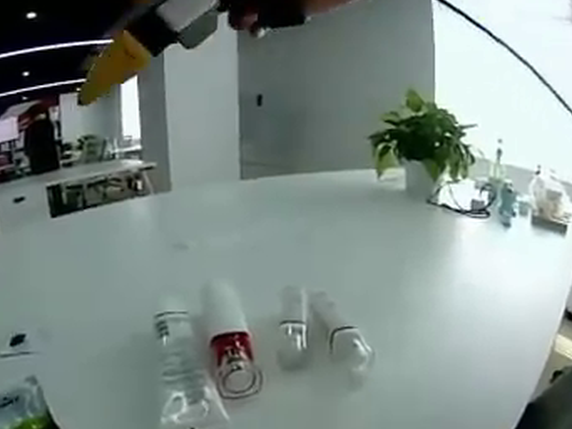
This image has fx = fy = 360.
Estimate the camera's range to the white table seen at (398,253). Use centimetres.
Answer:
It's about 60.2 centimetres away.
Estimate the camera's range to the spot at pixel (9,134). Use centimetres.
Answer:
It's about 361.3 centimetres away.
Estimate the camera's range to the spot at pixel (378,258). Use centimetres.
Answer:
It's about 57.5 centimetres away.
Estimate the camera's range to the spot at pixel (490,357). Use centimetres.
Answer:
It's about 31.2 centimetres away.
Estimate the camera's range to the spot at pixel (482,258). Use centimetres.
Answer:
It's about 59.9 centimetres away.
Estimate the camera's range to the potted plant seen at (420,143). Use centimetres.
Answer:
It's about 110.0 centimetres away.
